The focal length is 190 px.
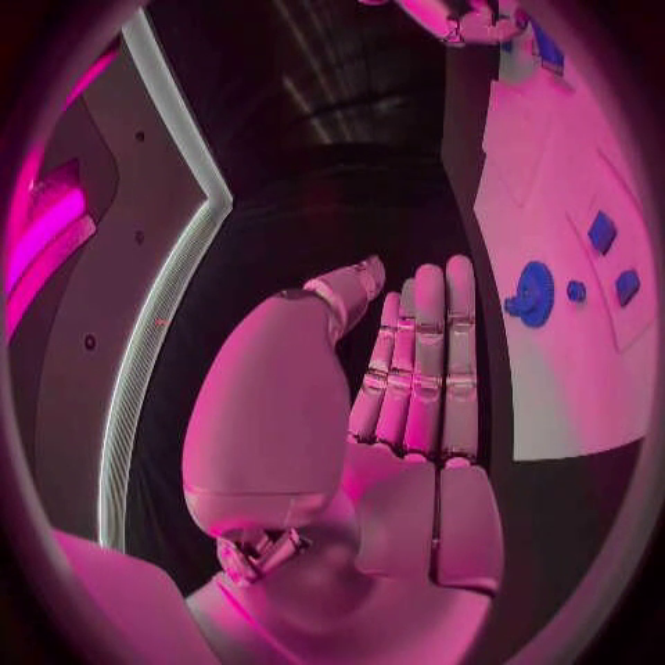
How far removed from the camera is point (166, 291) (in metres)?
1.116

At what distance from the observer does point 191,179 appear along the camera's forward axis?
4.065ft

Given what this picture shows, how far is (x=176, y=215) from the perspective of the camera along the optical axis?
3.813 ft
